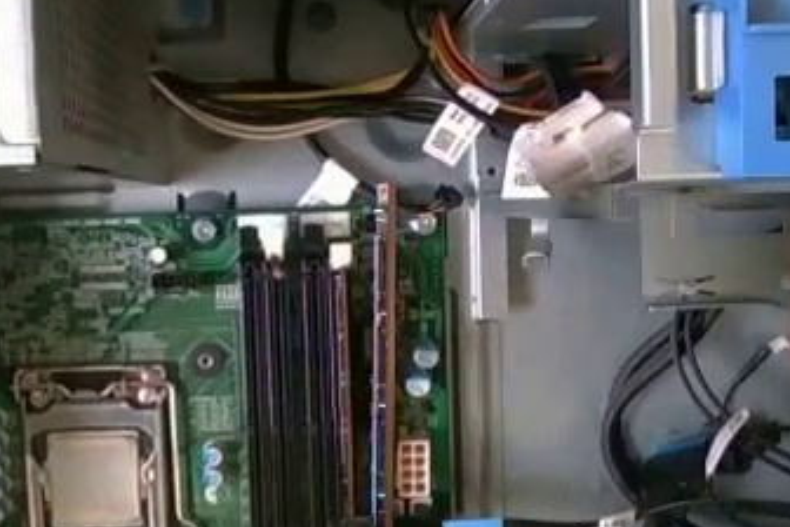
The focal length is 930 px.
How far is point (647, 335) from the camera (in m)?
0.327
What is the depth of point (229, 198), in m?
0.315
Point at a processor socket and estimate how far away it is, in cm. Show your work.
Position in the image: (99, 422)
Opposite edges: (26, 477), (178, 462)
Apparent span = √((178 − 26)² + (477 − 462)²) = 153 px
Actual span ≈ 5.0 cm
Distance from the camera = focal length × actual span / apparent span = 930 × 5.0 / 153 = 30.4 cm
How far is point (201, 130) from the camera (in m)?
0.314
